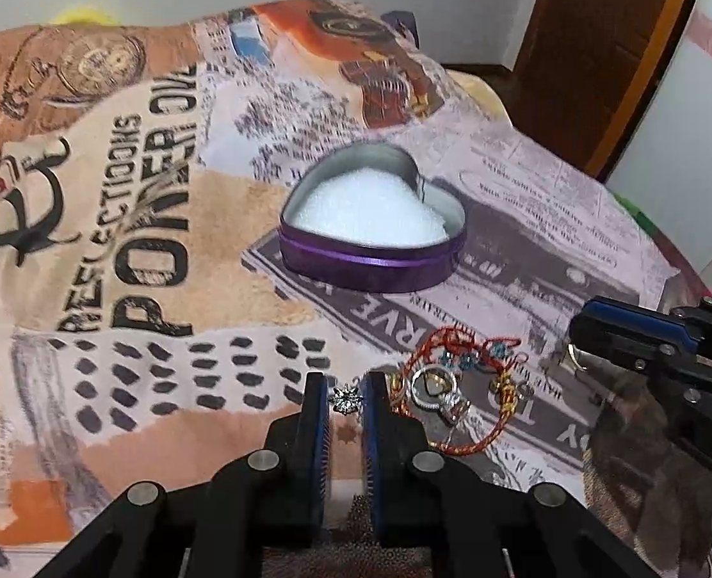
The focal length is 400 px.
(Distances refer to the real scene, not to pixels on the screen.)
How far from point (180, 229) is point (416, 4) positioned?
1721 mm

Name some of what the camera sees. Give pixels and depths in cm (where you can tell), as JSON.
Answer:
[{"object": "purple heart-shaped tin", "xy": [373, 258], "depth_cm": 19.3}, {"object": "silver ring", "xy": [434, 389]}, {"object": "printed blanket", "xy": [90, 258], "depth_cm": 18.5}, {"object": "silver star earring", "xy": [345, 401]}, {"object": "wooden door", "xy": [622, 1], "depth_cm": 108.5}]

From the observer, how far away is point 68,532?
0.272 feet

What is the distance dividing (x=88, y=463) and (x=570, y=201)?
345 mm

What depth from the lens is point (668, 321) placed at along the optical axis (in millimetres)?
131

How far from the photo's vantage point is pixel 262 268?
0.214m

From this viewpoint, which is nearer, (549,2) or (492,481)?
(492,481)

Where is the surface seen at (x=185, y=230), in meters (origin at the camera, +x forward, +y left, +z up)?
(0.202, 0.094, 0.033)

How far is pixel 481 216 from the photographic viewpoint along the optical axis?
0.253 m

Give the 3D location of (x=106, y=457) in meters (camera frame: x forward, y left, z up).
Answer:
(0.110, 0.088, -0.060)

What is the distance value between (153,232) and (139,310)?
0.150 feet

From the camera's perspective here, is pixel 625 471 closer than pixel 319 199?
Yes

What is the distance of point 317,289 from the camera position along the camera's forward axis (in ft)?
0.692

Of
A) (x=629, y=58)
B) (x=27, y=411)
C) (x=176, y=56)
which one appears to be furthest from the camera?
(x=629, y=58)

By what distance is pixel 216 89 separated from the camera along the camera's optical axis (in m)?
0.290

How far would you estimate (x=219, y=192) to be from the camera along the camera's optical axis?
0.223 meters

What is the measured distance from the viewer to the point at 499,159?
0.985 feet

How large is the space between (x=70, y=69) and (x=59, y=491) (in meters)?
0.514
